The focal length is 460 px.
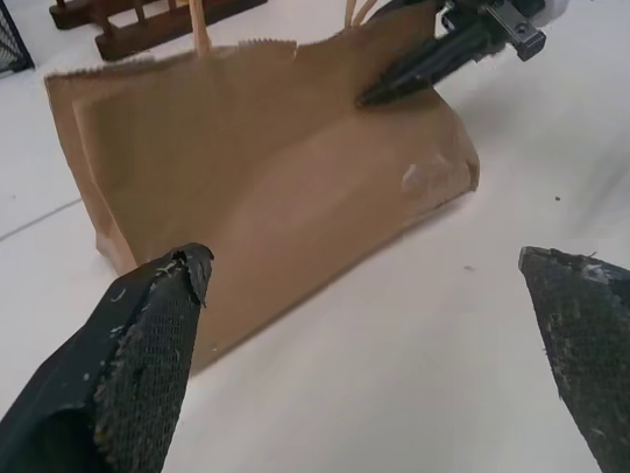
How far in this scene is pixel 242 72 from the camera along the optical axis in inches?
7.72

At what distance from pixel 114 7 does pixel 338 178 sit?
0.412m

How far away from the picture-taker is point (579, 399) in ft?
0.261

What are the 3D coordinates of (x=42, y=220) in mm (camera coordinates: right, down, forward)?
(-181, -11, 308)

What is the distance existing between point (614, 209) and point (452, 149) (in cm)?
13.1

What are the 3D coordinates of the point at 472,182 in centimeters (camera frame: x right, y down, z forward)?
(9.9, -3.4, 28.7)

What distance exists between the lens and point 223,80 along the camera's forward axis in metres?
0.191

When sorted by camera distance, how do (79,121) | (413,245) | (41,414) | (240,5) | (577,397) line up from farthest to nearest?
1. (240,5)
2. (413,245)
3. (79,121)
4. (577,397)
5. (41,414)

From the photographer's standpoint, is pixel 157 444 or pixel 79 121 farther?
pixel 79 121

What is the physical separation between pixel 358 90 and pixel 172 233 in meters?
0.121

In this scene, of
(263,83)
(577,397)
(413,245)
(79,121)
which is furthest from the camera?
(413,245)

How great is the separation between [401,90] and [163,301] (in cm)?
20.5

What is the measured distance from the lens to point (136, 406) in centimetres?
6.7

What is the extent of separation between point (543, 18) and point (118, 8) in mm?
450

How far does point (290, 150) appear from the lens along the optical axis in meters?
0.232

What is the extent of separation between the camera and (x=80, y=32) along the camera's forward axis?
0.504m

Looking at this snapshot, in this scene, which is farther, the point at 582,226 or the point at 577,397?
the point at 582,226

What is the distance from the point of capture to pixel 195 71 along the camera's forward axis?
183 millimetres

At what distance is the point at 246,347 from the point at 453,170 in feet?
0.514

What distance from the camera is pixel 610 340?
70 mm

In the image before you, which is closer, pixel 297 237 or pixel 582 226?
pixel 297 237

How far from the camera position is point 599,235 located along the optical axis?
0.290 m

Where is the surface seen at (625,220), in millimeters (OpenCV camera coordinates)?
(207, -10, 297)
